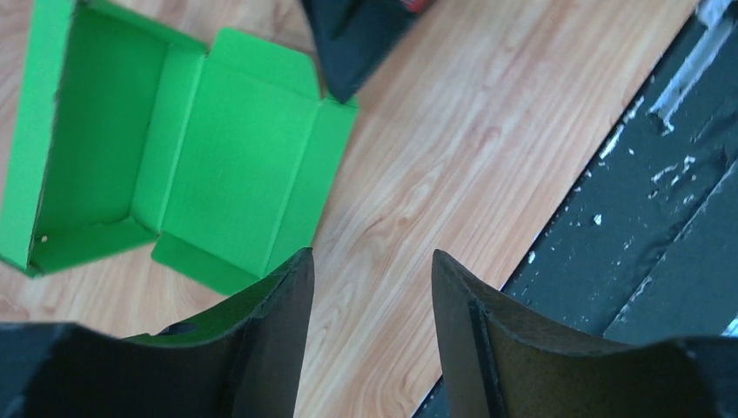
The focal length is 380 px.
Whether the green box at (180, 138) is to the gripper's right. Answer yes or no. No.
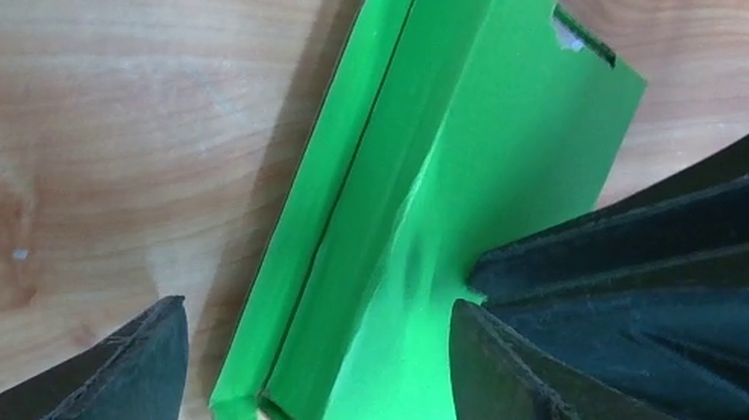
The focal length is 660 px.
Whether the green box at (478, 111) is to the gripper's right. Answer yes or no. Yes.
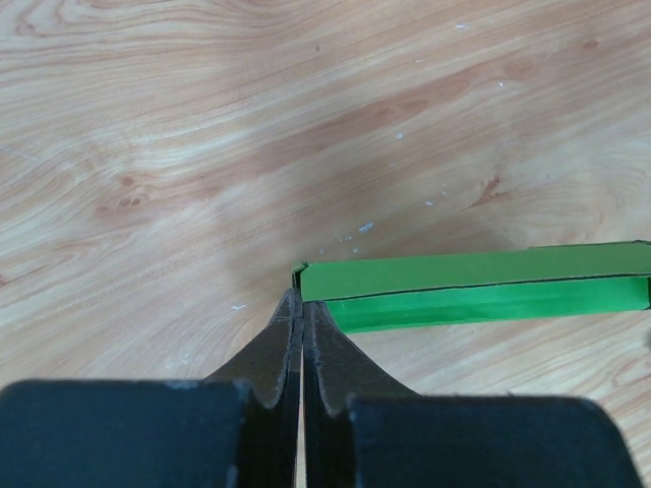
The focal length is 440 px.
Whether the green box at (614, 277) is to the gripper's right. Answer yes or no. Yes.
